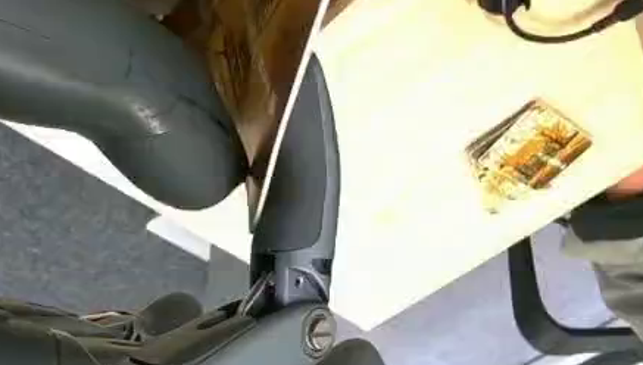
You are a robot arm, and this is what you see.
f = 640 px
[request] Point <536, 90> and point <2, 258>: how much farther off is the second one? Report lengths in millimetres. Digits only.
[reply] 1057
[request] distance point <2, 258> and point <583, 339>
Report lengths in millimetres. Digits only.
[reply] 1238
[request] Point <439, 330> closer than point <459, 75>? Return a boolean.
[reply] False
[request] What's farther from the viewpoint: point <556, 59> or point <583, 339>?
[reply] point <583, 339>
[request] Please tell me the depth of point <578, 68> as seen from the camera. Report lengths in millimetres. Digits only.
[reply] 405
